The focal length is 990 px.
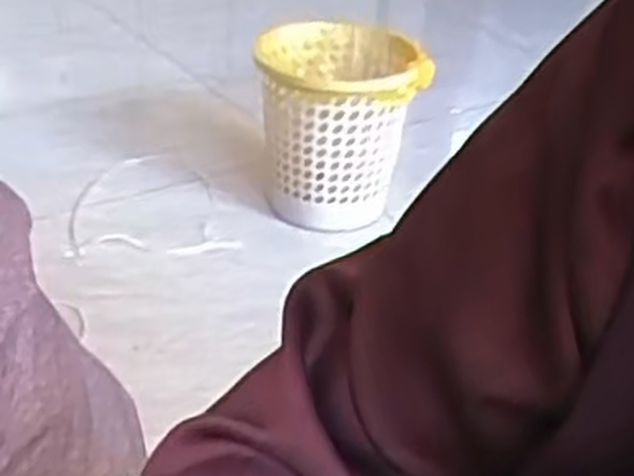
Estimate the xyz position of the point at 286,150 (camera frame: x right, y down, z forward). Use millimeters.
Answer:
(-53, -150, 1698)

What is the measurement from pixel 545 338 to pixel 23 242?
0.65m

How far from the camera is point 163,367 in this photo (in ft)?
4.35

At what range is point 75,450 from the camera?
848 millimetres

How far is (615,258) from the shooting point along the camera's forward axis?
0.25 metres

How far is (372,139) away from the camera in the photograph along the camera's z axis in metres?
1.68

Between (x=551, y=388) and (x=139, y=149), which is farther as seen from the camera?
(x=139, y=149)

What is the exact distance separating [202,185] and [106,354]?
54.1 centimetres

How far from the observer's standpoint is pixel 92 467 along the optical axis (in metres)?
0.89

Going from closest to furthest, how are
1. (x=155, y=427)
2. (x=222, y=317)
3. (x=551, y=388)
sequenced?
(x=551, y=388)
(x=155, y=427)
(x=222, y=317)

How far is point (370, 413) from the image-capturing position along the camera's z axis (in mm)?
335

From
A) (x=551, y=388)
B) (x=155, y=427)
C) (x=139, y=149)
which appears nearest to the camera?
(x=551, y=388)

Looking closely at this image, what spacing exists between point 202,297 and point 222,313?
82mm

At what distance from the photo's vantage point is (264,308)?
1.42 meters

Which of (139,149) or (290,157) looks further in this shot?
(139,149)

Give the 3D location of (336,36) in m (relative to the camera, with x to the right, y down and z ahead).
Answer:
(0.037, -0.377, 1.856)

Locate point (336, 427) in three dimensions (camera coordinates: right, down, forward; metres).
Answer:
(0.007, 0.067, 0.347)

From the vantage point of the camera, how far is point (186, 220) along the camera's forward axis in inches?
67.53

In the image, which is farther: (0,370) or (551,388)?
(0,370)

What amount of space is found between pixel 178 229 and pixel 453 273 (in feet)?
4.63

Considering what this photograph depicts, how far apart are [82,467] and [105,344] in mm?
572

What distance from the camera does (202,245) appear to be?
166.2 centimetres

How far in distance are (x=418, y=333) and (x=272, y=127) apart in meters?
1.41
